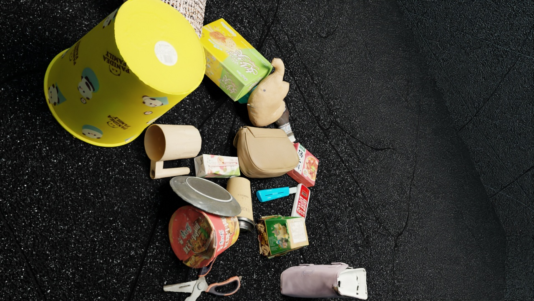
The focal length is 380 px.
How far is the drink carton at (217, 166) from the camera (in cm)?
99.3
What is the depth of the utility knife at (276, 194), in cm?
116.0
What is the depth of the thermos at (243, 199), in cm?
98.2
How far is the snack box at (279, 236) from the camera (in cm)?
106.7
